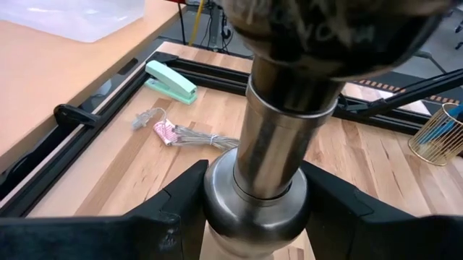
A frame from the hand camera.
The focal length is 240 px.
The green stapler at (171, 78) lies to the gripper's left.
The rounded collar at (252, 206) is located 0.03m from the end effector's fingertips.
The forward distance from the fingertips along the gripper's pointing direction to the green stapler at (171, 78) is 0.34m.
